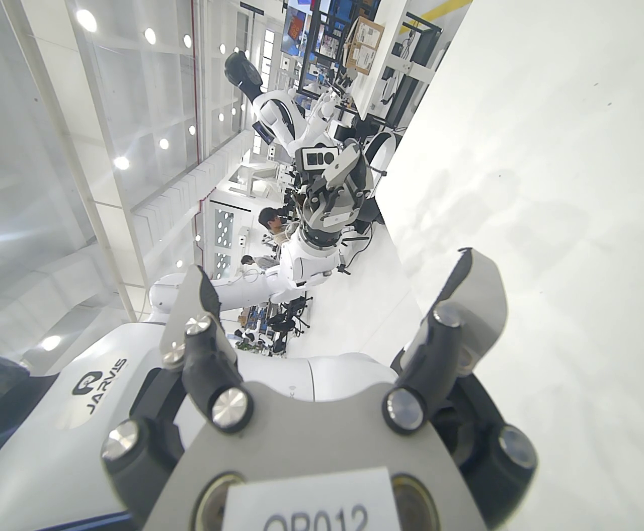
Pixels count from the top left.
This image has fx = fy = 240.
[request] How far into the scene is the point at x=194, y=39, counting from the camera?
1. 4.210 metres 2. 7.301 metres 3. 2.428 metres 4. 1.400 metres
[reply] 1
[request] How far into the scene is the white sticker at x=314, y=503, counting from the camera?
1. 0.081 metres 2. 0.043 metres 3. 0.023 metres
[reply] 2
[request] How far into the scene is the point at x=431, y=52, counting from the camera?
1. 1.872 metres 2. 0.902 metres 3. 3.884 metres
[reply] 1
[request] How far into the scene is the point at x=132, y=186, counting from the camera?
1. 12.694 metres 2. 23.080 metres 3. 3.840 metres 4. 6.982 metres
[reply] 3
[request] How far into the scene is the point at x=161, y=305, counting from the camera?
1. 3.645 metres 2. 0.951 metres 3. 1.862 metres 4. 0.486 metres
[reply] 4
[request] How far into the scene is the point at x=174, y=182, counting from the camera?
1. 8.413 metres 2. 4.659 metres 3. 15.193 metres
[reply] 2
